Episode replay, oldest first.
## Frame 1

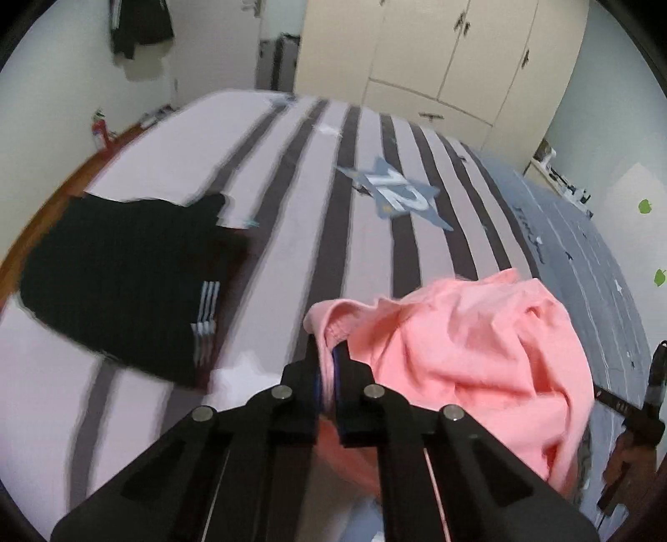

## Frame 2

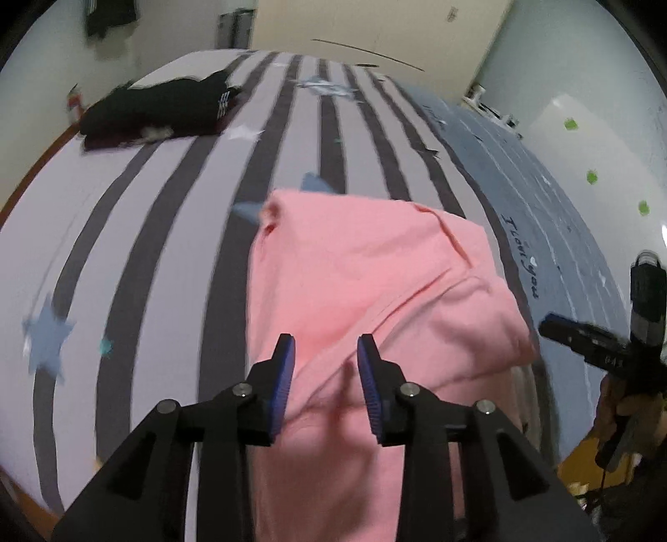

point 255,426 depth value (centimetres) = 6.3
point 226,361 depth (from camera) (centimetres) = 19.1
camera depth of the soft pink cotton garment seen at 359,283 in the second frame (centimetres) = 21.9
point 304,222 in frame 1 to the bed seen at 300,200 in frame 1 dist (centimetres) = 4.5
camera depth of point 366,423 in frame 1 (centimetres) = 6.5
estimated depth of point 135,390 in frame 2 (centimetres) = 15.3
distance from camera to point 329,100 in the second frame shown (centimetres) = 51.9
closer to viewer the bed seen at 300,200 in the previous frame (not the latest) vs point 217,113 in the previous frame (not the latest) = bed seen at 300,200 in the previous frame (not the latest)
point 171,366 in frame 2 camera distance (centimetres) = 17.4
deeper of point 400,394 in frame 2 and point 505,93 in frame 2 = point 505,93 in frame 2
